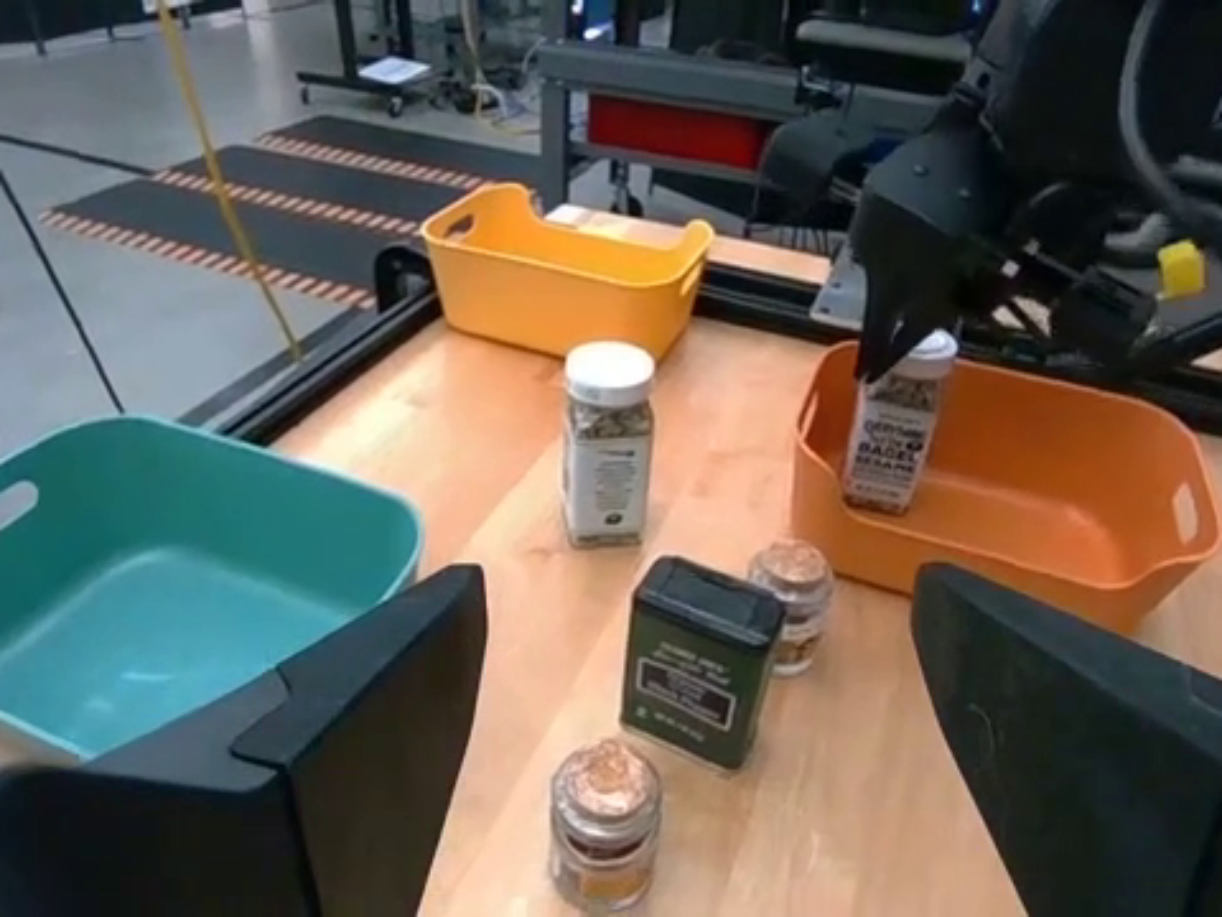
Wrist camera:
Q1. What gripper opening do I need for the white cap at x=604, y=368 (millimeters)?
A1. The white cap at x=604, y=368 has a width of 43 mm.

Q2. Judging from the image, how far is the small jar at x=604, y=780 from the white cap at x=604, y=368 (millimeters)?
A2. The distance of the small jar at x=604, y=780 from the white cap at x=604, y=368 is about 202 mm.

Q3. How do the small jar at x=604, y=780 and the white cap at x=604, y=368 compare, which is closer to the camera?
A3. When the small jar at x=604, y=780 and the white cap at x=604, y=368 are compared by distance to the camera, the closer is the small jar.

